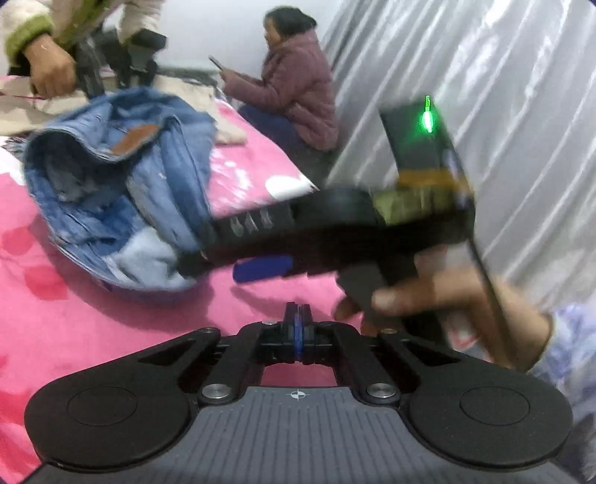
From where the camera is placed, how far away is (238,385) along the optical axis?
66 mm

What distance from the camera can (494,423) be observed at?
1.66 inches

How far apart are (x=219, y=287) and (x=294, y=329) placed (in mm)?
145

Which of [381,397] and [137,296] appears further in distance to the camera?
[137,296]

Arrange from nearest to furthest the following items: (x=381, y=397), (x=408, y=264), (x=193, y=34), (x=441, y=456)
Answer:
(x=441, y=456), (x=381, y=397), (x=408, y=264), (x=193, y=34)

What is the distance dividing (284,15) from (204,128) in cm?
107.2

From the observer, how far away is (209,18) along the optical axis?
111.6 centimetres

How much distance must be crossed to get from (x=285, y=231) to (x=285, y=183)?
353 millimetres

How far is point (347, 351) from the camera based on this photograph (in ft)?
0.280

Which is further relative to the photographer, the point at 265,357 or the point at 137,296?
the point at 137,296

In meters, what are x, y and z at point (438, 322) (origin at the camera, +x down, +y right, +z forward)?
(0.048, 0.089, 0.159)

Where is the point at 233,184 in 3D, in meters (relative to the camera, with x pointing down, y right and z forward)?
(-0.094, -0.098, 0.395)

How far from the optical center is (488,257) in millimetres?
1006

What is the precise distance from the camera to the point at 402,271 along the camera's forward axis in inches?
6.26

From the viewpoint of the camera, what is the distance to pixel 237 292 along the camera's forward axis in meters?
0.245

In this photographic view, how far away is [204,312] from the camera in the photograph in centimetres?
21.5

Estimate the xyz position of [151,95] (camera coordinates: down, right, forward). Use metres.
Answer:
(-0.201, -0.196, 0.286)

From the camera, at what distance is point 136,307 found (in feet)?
0.624

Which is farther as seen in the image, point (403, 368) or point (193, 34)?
point (193, 34)

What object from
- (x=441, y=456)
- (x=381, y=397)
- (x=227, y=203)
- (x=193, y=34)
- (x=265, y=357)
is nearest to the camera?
(x=441, y=456)

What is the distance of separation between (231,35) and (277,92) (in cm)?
73.6

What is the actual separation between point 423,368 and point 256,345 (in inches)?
2.19

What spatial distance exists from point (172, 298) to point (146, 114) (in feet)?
0.797
